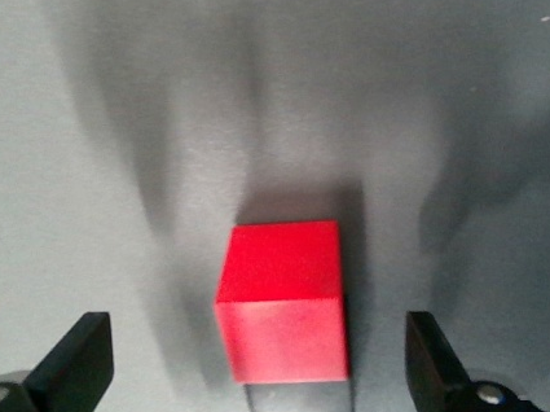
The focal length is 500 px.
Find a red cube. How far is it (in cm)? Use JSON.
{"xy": [280, 301], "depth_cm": 13.5}
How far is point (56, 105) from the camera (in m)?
0.149
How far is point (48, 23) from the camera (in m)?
0.138
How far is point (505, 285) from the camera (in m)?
0.173
